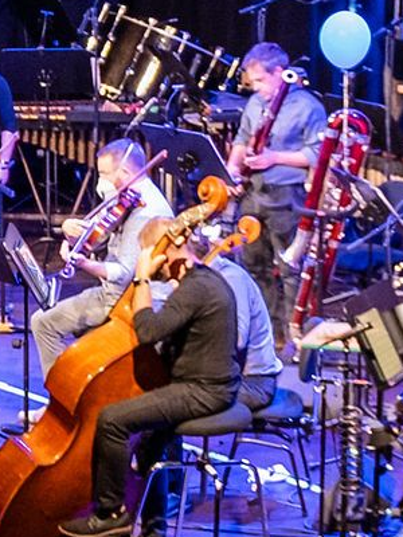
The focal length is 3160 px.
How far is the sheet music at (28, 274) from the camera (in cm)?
1573.9
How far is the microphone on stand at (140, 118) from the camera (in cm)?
2281.3
